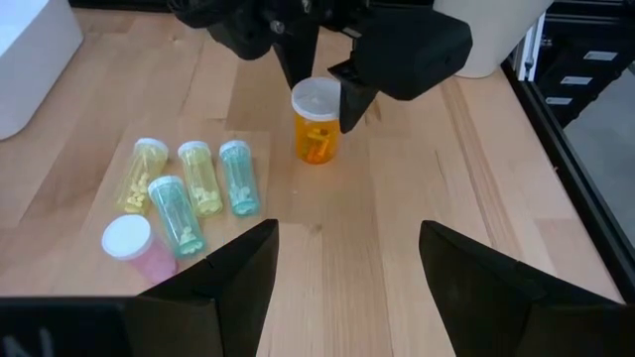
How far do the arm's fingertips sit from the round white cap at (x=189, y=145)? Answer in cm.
20.6 centimeters
